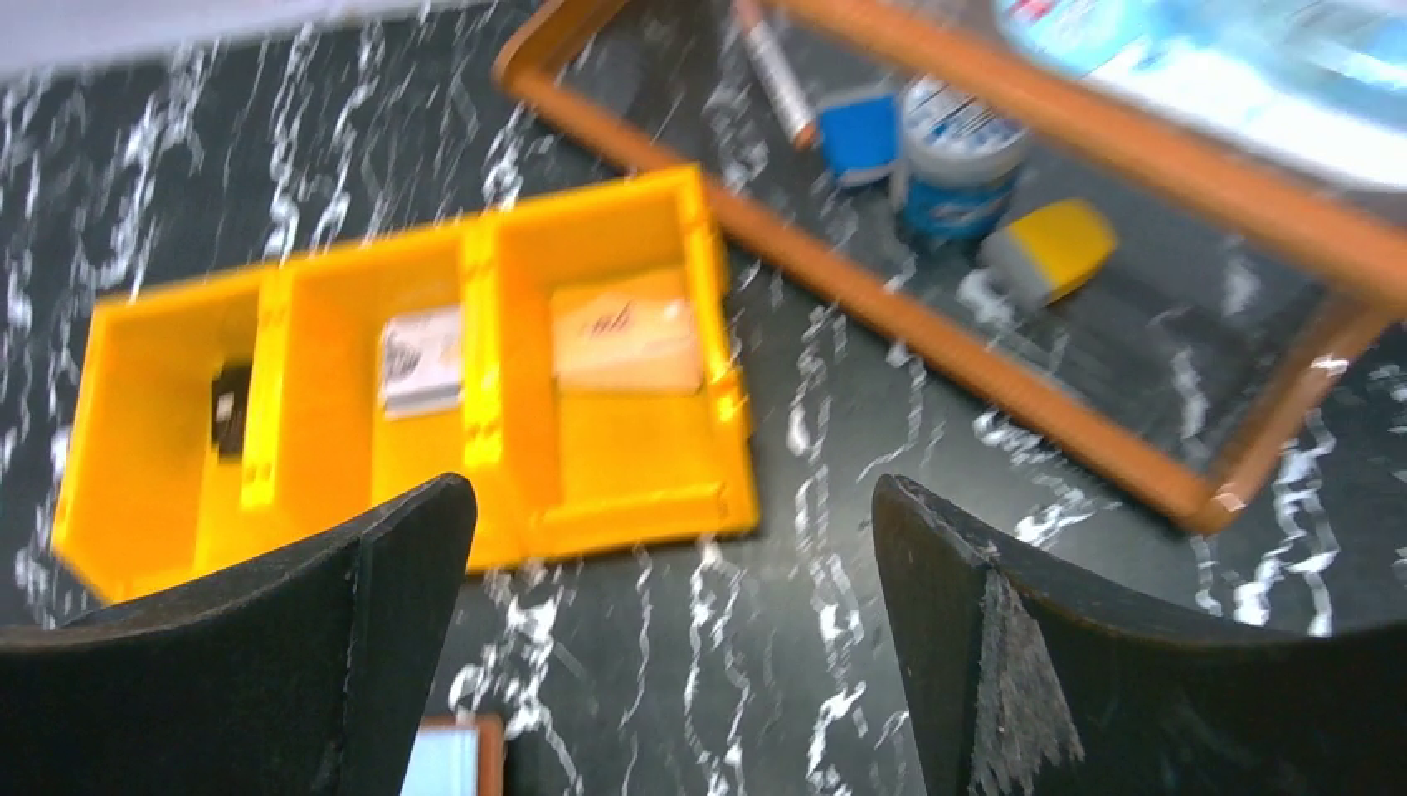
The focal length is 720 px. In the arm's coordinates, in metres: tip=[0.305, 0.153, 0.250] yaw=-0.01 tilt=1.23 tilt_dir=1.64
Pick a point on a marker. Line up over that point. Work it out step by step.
Marker: at (793, 111)
Spot straight below the gripper: (785, 594)
Error right in the image ≈ 0.021 m
Error up in the image ≈ 0.275 m
Image right, in the arm's axes = (cos(yaw), sin(yaw)) = (cos(-0.01), sin(-0.01)) = (1.000, -0.010)
Image up, in the arm's axes = (-sin(yaw), cos(yaw)) = (0.010, 1.000)
Move = error right × image right + error up × image up = 0.021 × (1.000, -0.010) + 0.275 × (0.010, 1.000) = (0.024, 0.275) m
New position = tip + move = (0.305, 0.153) + (0.024, 0.275) = (0.329, 0.428) m
Distance to move = √(0.024² + 0.275²) = 0.276 m
Lined up before the move (within 0.02 m)? 0.276 ≥ 0.02, so no
